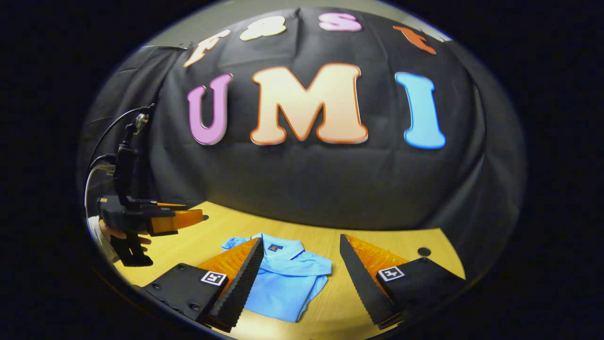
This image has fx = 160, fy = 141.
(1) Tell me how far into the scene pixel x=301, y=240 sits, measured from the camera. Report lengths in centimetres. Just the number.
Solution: 43.8
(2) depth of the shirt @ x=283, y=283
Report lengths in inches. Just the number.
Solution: 10.3
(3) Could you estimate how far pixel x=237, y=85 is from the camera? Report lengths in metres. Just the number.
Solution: 0.420
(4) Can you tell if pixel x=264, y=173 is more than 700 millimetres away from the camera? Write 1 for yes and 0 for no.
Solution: 0
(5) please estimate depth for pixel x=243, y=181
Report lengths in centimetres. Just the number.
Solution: 52.1
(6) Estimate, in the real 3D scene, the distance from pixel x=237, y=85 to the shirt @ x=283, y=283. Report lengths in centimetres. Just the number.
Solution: 69.6
